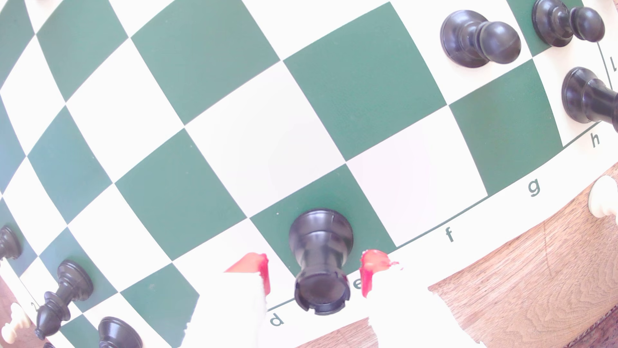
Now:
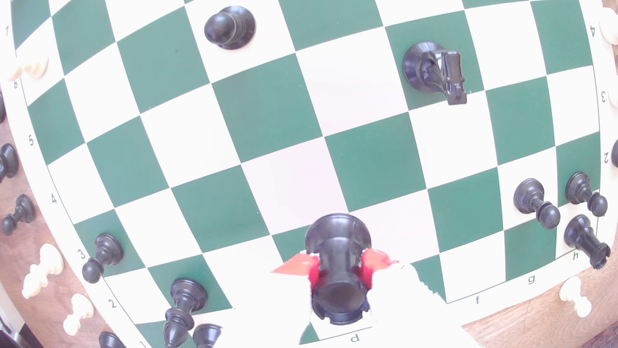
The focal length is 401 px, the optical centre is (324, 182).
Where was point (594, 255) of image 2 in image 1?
[614, 115]
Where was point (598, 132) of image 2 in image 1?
out of view
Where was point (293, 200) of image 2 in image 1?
[120, 129]
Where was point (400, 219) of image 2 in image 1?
[259, 118]
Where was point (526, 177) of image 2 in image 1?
[451, 10]
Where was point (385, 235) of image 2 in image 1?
[246, 149]
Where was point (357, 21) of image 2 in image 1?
out of view
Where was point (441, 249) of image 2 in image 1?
[347, 155]
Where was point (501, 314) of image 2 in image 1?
[503, 255]
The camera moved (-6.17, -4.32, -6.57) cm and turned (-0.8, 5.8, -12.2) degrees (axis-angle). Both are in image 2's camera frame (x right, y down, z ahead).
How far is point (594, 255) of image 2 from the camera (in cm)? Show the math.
In image 1: (614, 115)
Lens distortion: too large to triangulate
Depth by eye ≈ 16.0 cm
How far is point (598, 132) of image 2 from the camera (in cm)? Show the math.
In image 1: out of view, so can't triangulate
Depth by eye ≈ 16.5 cm
